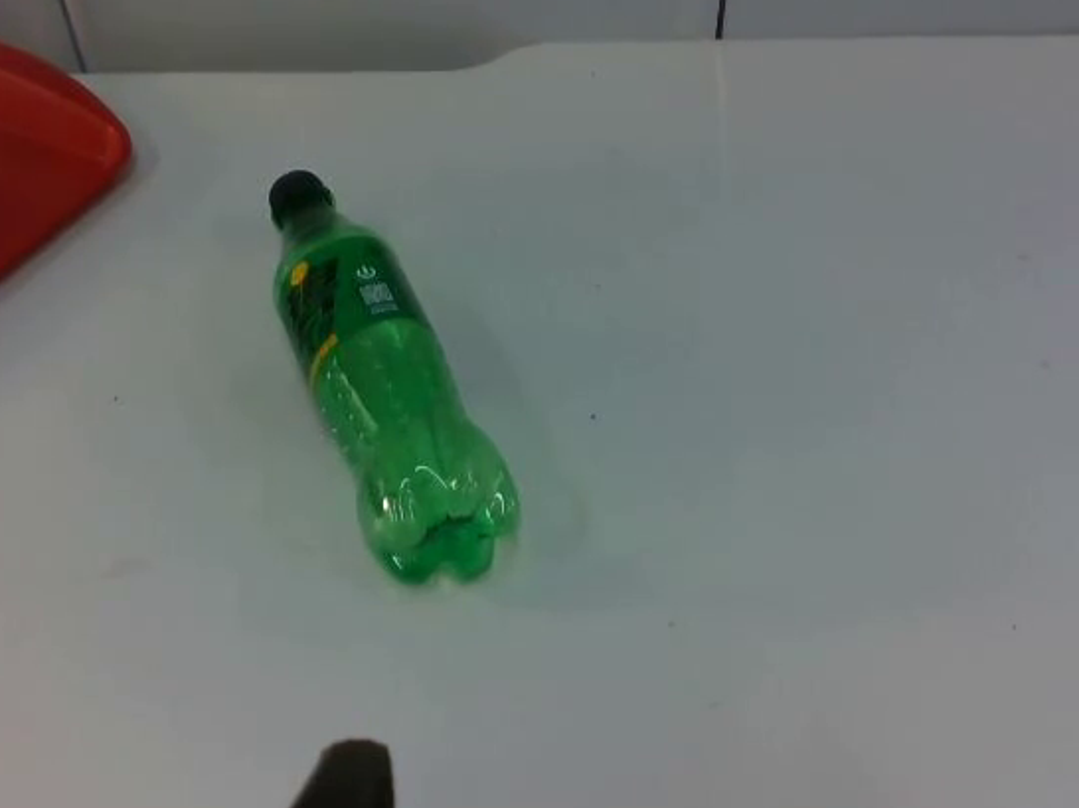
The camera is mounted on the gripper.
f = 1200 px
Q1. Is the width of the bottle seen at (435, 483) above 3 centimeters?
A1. Yes

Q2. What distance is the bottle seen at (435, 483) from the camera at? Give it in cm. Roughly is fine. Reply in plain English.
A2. Maybe 45 centimeters.

